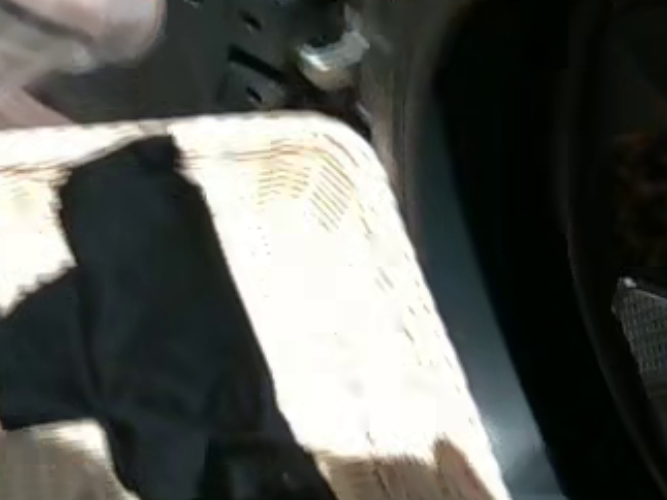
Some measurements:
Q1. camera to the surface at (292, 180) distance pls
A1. Estimated at 432 mm.

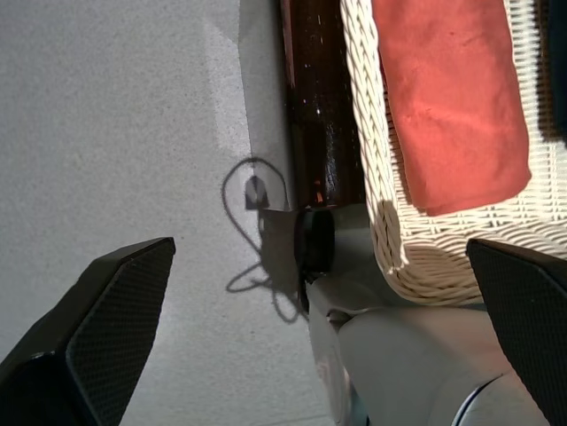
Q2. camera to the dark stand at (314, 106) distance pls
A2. Estimated at 257 mm.

